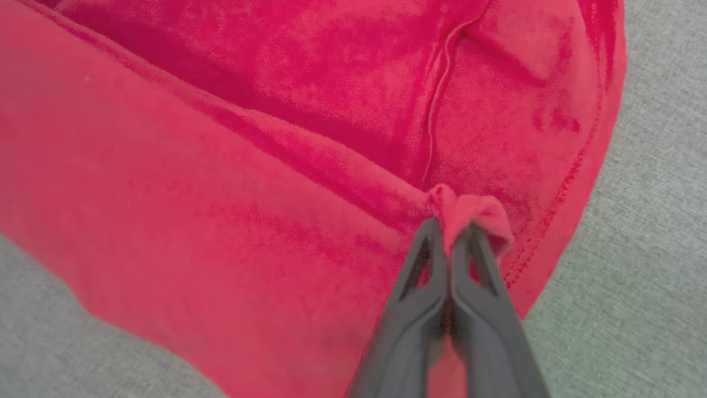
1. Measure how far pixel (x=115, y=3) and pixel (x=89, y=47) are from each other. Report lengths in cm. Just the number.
3.6
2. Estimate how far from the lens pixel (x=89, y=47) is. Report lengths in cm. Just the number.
15.1
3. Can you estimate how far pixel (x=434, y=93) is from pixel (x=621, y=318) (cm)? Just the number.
10.5
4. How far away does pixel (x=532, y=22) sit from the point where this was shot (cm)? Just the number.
15.1
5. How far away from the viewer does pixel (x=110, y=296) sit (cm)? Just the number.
17.6
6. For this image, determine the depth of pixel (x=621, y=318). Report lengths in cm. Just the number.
14.7
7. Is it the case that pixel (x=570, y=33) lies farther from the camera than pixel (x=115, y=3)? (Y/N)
N.
